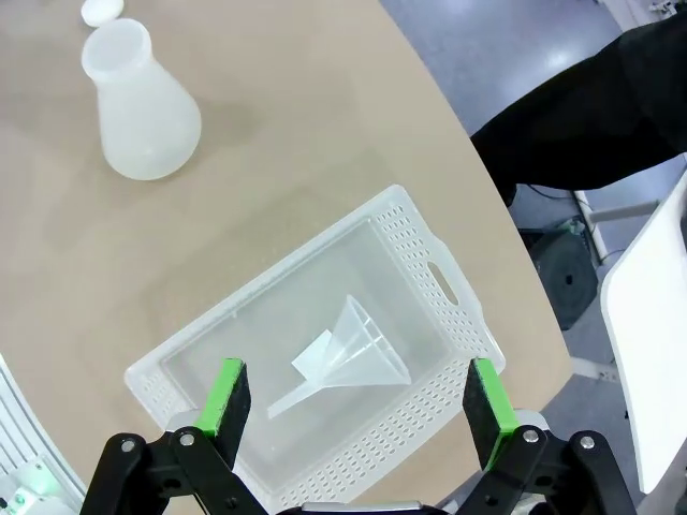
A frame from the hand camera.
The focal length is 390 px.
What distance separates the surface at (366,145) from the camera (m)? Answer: 0.416m
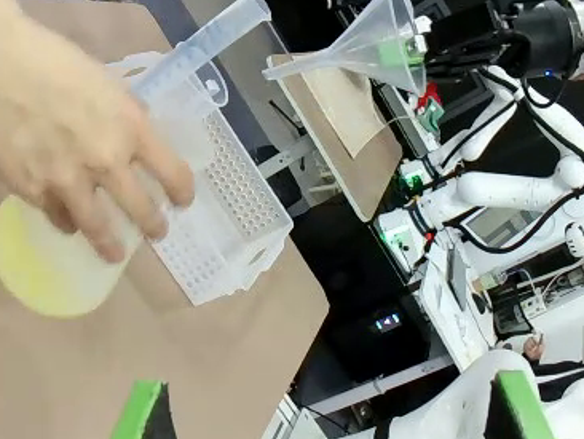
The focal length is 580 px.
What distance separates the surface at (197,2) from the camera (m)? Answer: 3.621m
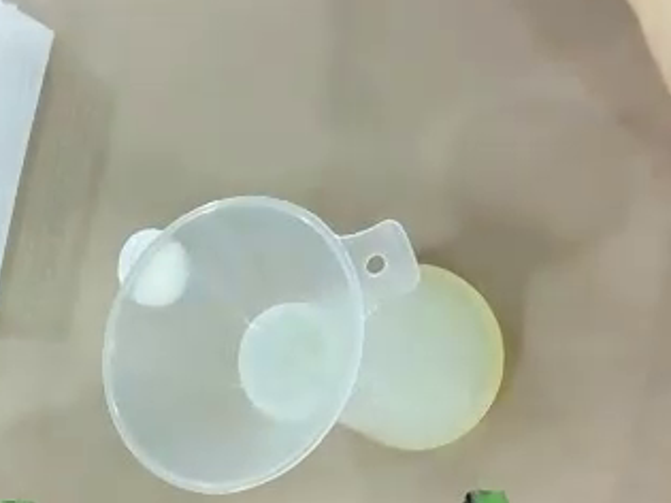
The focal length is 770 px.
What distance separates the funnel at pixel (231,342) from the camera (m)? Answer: 0.301m
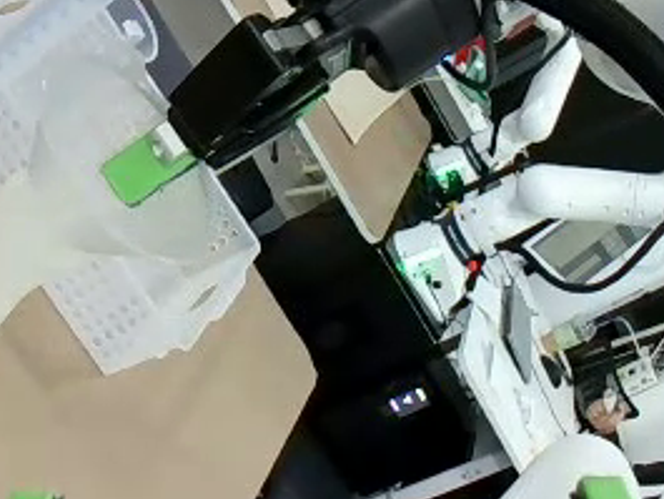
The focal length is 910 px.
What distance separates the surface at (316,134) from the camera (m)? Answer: 1.732m
